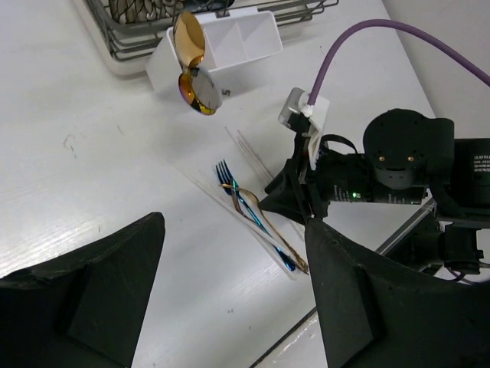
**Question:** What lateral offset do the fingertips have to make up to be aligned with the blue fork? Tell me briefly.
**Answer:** Something like 0.026m to the left.

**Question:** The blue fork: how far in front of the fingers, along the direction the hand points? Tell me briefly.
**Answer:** Approx. 0.223m.

